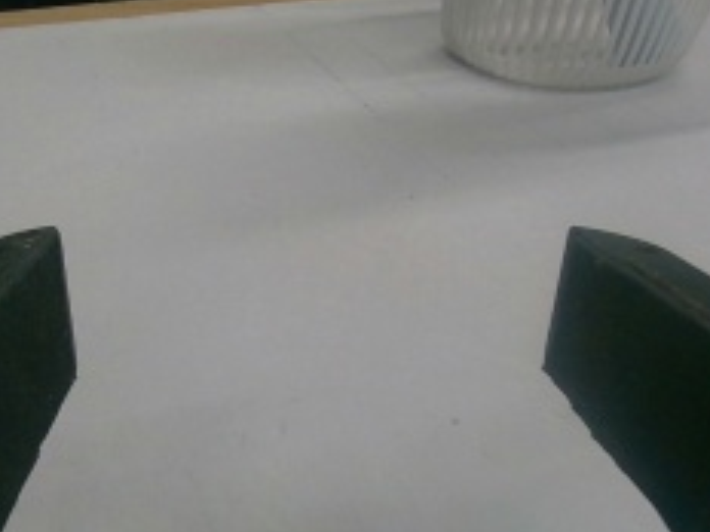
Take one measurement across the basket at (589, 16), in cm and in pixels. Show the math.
Actual size ≈ 11.9 cm
Edge pixels: (442, 16), (705, 16)
Size in pixels = 705 - 442 = 263 px
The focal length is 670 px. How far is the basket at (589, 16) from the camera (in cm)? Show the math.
Distance = focal length × actual size / size in pixels = 670 × 11.9 / 263 = 30.3 cm
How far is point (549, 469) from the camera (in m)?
0.152
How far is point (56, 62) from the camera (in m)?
0.325
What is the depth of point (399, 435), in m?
0.158
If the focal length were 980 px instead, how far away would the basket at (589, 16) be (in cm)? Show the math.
Distance = focal length × actual size / size in pixels = 980 × 11.9 / 263 = 44.3 cm
